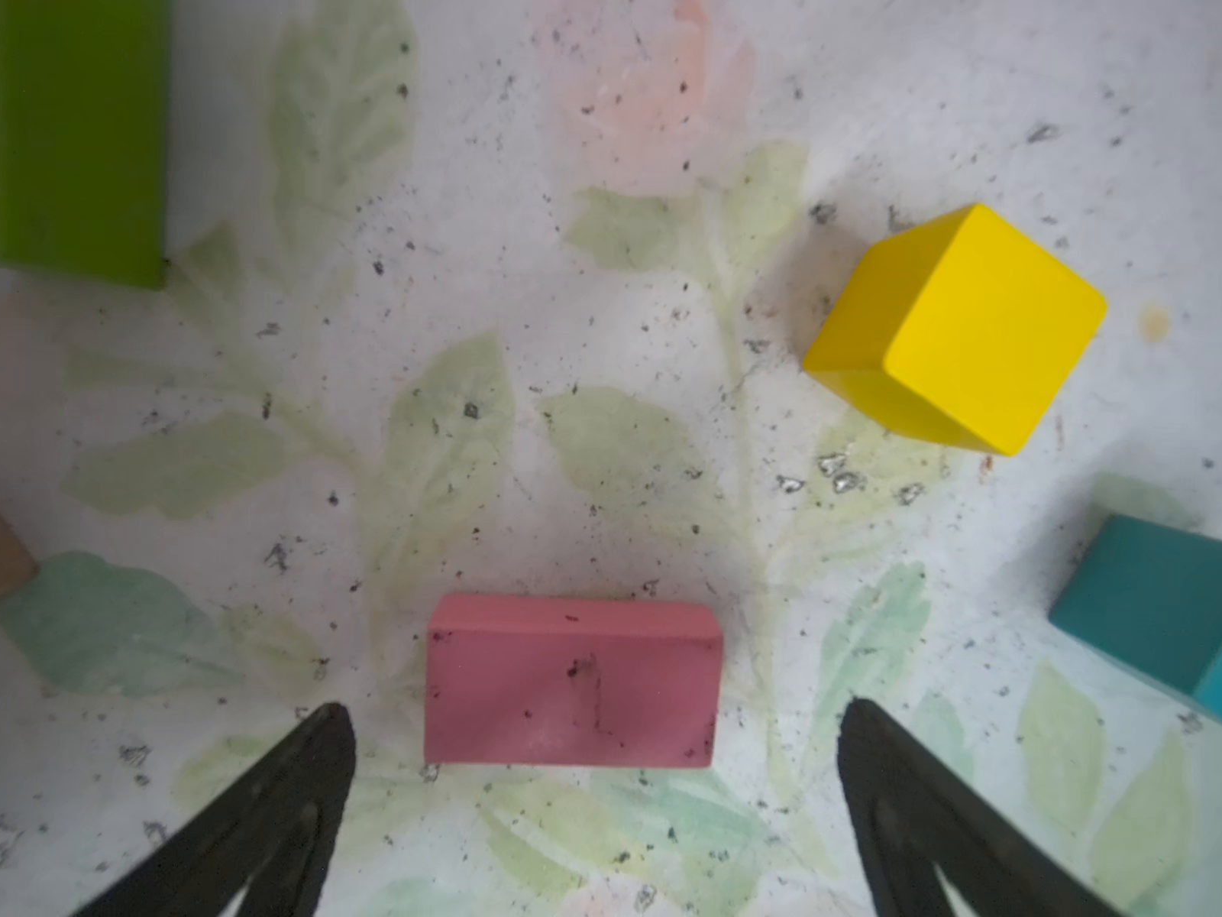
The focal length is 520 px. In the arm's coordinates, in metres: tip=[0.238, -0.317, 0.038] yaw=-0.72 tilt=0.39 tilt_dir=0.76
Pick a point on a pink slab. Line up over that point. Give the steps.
Pink slab: pixel (559, 679)
Going straight down, the gripper lands at: (593, 703)
Error right in the picture ≈ -0.007 m
Error up in the picture ≈ 0.005 m
Picture right, in the arm's axes = (cos(yaw), sin(yaw)) = (cos(-0.72), sin(-0.72)) = (0.752, -0.659)
Picture up, in the arm's axes = (-sin(yaw), cos(yaw)) = (0.659, 0.752)
Move = error right × picture right + error up × picture up = -0.007 × (0.752, -0.659) + 0.005 × (0.659, 0.752) = (-0.002, 0.008) m
Goal = tip + move = (0.238, -0.317) + (-0.002, 0.008) = (0.236, -0.309) m
Distance to move = √((-0.002)² + 0.008²) = 0.008 m
Already lined up (within 0.02 m)? 0.008 < 0.02, so yes
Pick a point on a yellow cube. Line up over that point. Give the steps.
Yellow cube: pixel (961, 326)
Going straight down, the gripper lands at: (593, 703)
Error right in the picture ≈ 0.061 m
Error up in the picture ≈ 0.069 m
Picture right, in the arm's axes = (cos(yaw), sin(yaw)) = (cos(-0.72), sin(-0.72)) = (0.752, -0.659)
Picture up, in the arm's axes = (-sin(yaw), cos(yaw)) = (0.659, 0.752)
Move = error right × picture right + error up × picture up = 0.061 × (0.752, -0.659) + 0.069 × (0.659, 0.752) = (0.091, 0.012) m
Goal = tip + move = (0.238, -0.317) + (0.091, 0.012) = (0.329, -0.305) m
Distance to move = √(0.091² + 0.012²) = 0.092 m
Already lined up (within 0.02 m)? 0.092 ≥ 0.02, so no
